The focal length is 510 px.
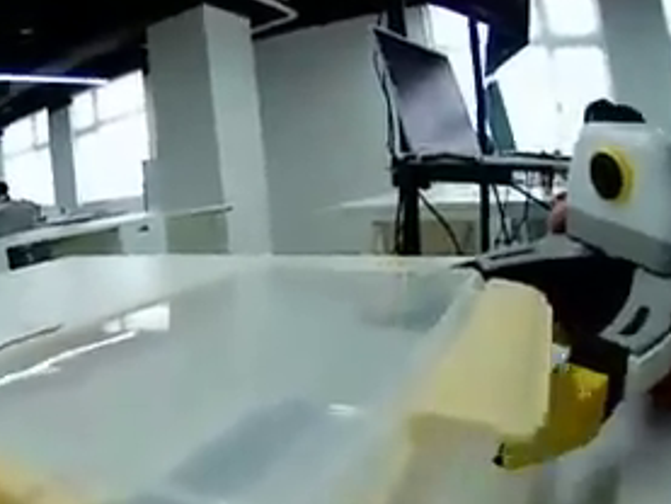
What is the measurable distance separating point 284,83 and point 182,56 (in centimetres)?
134.0

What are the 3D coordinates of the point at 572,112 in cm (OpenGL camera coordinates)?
(225.7, 131.7, -431.0)

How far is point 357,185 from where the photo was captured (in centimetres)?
512.1

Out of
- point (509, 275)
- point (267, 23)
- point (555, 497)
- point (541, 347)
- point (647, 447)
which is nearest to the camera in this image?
point (541, 347)

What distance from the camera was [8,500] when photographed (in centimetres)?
7.1

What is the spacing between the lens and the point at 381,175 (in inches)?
197.43

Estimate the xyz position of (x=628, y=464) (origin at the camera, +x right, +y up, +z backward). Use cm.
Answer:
(13.6, -9.0, -18.8)

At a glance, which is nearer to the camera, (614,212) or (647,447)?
(647,447)

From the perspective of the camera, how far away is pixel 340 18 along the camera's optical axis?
16.537 feet

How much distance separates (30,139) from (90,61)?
1282mm

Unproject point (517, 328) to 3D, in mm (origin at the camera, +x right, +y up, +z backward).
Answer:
(51, -20, -136)

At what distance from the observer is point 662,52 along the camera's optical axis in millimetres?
3796

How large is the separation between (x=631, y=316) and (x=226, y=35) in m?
4.75

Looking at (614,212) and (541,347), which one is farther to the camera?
(614,212)

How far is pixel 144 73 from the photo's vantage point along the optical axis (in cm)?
506.3

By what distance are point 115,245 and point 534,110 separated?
382.0 centimetres

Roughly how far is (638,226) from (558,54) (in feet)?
16.05

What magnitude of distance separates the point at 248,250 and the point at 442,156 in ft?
12.56

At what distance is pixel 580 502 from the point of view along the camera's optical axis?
168 mm

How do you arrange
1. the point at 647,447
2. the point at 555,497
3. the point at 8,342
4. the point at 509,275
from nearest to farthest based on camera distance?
the point at 555,497
the point at 647,447
the point at 509,275
the point at 8,342

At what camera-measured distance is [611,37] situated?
4015mm

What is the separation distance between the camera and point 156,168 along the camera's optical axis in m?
4.50
